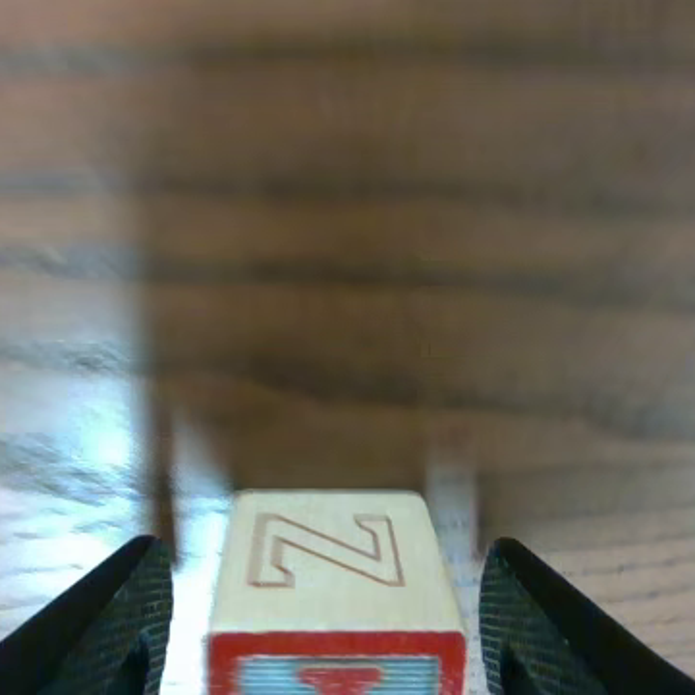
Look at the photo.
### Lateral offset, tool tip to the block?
0.3cm to the right.

